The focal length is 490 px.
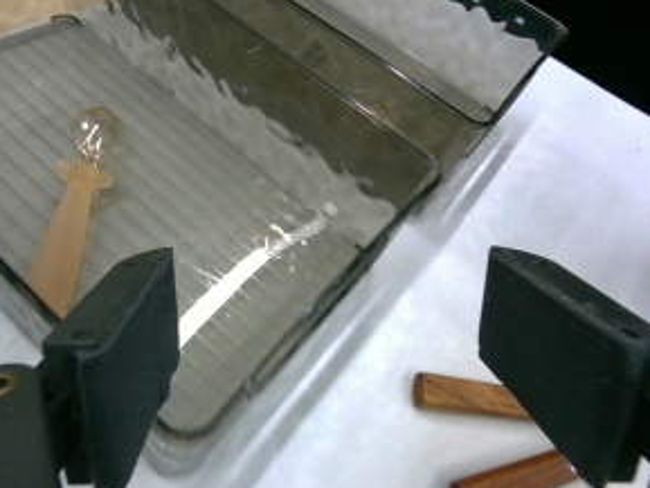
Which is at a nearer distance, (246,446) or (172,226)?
(246,446)

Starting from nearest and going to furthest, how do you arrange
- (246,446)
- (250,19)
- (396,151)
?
(246,446) → (396,151) → (250,19)

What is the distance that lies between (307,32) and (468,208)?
14.9cm

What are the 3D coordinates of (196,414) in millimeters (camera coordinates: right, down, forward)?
(-54, 71, 199)

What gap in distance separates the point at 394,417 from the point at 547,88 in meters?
0.335

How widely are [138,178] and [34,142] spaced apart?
5.7 cm

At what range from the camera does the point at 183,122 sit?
0.941ft

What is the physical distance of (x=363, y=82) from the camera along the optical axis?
25.2 centimetres

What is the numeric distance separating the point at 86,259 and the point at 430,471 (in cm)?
18.3

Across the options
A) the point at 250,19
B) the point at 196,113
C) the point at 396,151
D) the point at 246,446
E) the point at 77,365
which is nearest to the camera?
the point at 77,365

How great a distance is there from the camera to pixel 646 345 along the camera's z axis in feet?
0.221

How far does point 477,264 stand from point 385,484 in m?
0.141

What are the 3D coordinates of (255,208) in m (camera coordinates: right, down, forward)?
(-0.039, -0.020, 0.268)

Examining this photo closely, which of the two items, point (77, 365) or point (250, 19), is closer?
point (77, 365)

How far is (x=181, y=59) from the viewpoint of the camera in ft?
0.902

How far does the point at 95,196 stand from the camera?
237 millimetres

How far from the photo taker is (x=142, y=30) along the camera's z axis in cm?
28.0

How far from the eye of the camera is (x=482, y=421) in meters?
0.239

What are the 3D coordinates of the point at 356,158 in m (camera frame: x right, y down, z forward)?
(0.015, -0.041, 0.238)

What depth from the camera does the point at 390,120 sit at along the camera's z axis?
0.256 metres

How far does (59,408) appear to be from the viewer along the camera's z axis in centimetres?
6.4

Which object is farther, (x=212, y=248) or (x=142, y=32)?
(x=142, y=32)

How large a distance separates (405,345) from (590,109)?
309 mm
